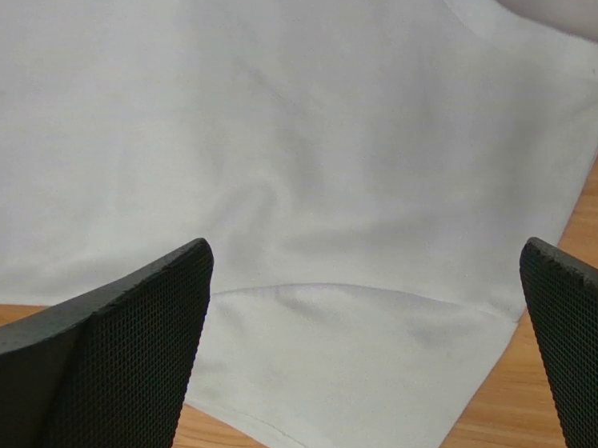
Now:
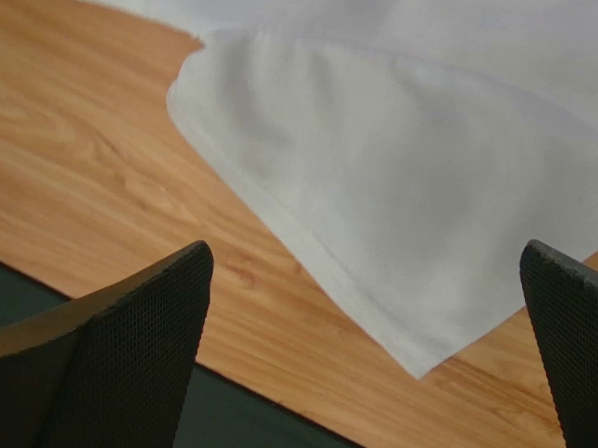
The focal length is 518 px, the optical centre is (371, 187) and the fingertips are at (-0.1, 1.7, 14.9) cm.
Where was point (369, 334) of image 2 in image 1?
out of view
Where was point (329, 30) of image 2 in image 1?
[224, 286]
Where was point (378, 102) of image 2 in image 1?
[277, 322]
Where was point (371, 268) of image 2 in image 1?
[321, 438]
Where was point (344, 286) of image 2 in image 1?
out of view
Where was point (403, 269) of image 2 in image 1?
[344, 432]
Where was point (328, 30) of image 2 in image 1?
[223, 287]
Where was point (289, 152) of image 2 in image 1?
[228, 373]
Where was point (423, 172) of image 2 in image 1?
[330, 361]
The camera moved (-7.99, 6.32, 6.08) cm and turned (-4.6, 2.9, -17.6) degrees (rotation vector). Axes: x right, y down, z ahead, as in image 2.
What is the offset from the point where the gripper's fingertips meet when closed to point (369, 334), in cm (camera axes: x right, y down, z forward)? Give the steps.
In image 1: out of view, so can't triangulate
Estimated depth ≈ 23.8 cm
Right of the camera = (x - centre x) * depth / focal length = (369 - 371) * 23.8 / 518 = -0.1 cm
Down from the camera = (y - centre y) * depth / focal length = (334 - 187) * 23.8 / 518 = 6.8 cm
Offset = (right, down, depth) - fingertips = (-0.1, 6.8, 23.8) - (-0.1, 1.7, 14.9) = (0.0, 5.1, 8.9) cm
Between the fingers? no
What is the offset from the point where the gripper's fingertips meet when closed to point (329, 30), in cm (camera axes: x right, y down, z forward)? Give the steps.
In image 1: (224, 286)
Lens distortion: small
Corrected for the turn = (224, 286) rotated by (4.6, -2.9, 17.6) degrees = (180, 192)
Shift in y = 192 - 30 = 162 px
Pixels from centre = 192 - 187 = 5 px
Depth = (focal length * move down - pixels from centre * move ahead) / shift = (518 * 6.32 - 5 * 6.08) / 162 = (3273.76 - 30.4) / 162 = 3243.36 / 162 = 20.0 cm
Right of the camera = (x - centre x) * depth / focal length = (329 - 371) * 20.0 / 518 = -1.6 cm
Down from the camera = (y - centre y) * depth / focal length = (30 - 187) * 20.0 / 518 = -6.1 cm
Offset = (right, down, depth) - fingertips = (-1.6, -6.1, 20.0) - (-0.1, 1.7, 14.9) = (-1.5, -7.8, 5.1) cm
Between the fingers? no
